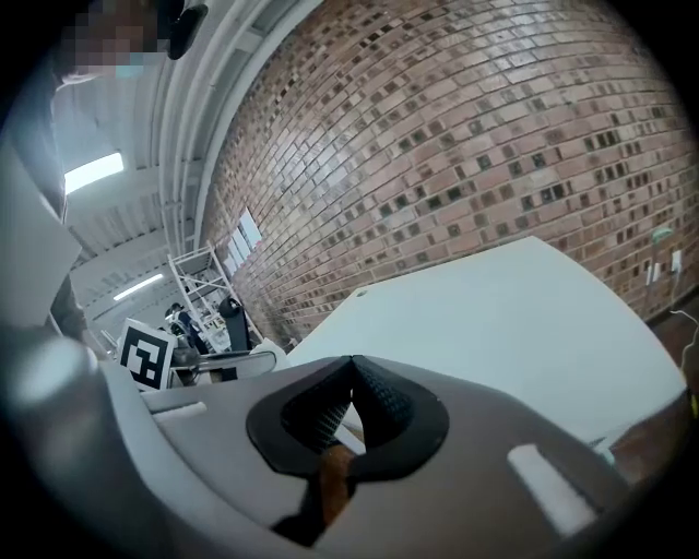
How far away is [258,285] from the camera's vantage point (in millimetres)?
1544

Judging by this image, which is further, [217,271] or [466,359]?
[217,271]

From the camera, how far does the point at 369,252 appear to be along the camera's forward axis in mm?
762

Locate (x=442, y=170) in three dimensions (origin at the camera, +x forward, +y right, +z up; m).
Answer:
(0.476, 0.320, 0.369)

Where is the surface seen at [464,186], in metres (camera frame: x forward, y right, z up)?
(0.460, 0.389, 0.310)

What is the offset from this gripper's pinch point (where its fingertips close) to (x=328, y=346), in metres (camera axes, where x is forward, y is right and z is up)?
(0.354, -0.060, -0.152)

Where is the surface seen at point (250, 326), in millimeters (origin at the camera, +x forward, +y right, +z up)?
(2150, -1462, -735)

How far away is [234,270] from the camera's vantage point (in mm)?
1778

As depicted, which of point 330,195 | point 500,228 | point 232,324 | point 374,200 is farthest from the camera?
point 232,324

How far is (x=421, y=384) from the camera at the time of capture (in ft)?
0.218

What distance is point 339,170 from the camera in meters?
0.668

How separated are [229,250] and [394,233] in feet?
6.104

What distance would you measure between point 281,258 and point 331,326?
30.64 inches

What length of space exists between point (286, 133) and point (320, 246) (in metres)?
0.671

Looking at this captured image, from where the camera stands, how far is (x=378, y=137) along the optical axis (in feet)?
1.729

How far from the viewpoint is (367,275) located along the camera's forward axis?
2.691ft

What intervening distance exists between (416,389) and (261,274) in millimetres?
1591

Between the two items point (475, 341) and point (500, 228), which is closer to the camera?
point (475, 341)

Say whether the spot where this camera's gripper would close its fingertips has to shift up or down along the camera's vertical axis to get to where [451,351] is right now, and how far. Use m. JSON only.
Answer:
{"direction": "down", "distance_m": 0.076}

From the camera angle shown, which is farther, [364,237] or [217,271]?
[217,271]

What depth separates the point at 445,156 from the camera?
450 mm

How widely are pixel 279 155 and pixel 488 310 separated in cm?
116.0

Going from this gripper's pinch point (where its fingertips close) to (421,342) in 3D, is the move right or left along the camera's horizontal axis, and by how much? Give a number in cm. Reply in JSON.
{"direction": "right", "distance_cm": 14.9}

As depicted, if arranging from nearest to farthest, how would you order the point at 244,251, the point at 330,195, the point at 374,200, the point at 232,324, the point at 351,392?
the point at 351,392 < the point at 374,200 < the point at 330,195 < the point at 232,324 < the point at 244,251

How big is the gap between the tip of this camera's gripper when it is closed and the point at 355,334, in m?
0.371

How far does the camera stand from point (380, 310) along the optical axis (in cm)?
52.1

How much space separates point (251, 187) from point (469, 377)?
1464 mm
